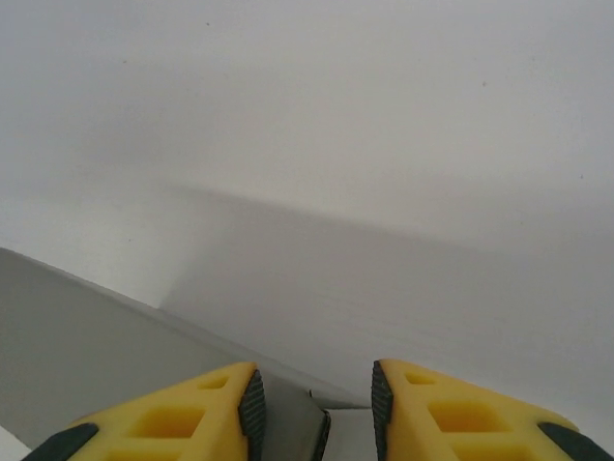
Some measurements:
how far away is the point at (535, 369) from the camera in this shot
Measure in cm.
Roughly 16.3cm from the viewpoint.
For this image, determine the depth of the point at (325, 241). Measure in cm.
Its depth is about 21.9cm.
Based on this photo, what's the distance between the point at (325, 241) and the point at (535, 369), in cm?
Straight line: 11.3cm.
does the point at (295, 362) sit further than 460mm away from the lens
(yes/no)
No
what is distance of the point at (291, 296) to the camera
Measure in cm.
Around 21.5cm.
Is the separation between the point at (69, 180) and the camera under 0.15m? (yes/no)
No
